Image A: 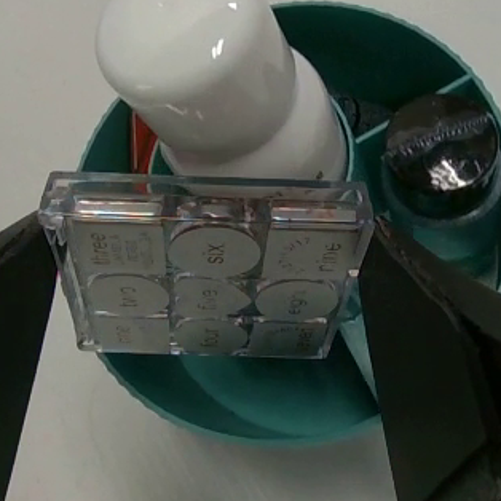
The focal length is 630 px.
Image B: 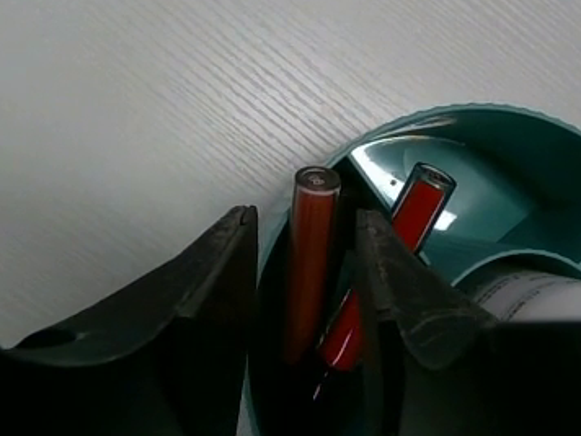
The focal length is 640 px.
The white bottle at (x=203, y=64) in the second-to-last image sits 11.3 centimeters from the camera.
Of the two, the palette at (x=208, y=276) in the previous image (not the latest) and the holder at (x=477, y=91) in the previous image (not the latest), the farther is the holder.
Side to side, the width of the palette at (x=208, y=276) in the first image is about 6.8 centimeters.
